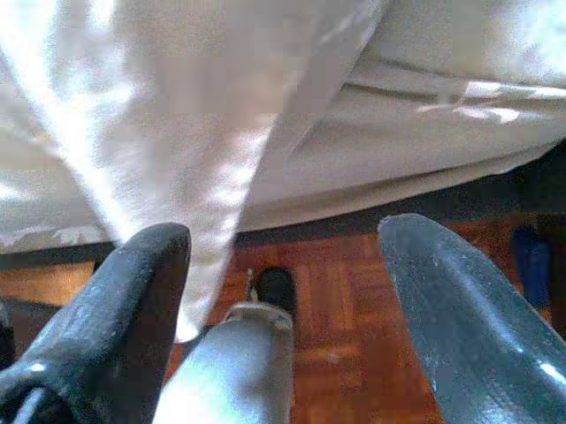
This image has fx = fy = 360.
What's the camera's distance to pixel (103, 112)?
approximately 10.2 centimetres
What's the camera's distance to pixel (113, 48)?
approximately 9.5 centimetres
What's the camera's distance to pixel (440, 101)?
approximately 18.5 centimetres
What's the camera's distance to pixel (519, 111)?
approximately 19.9 centimetres
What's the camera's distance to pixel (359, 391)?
approximately 69.8 centimetres
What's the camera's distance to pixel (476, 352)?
approximately 5.9 centimetres
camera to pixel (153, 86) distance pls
approximately 10.3 centimetres
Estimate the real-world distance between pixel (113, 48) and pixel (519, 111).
approximately 20.9 centimetres
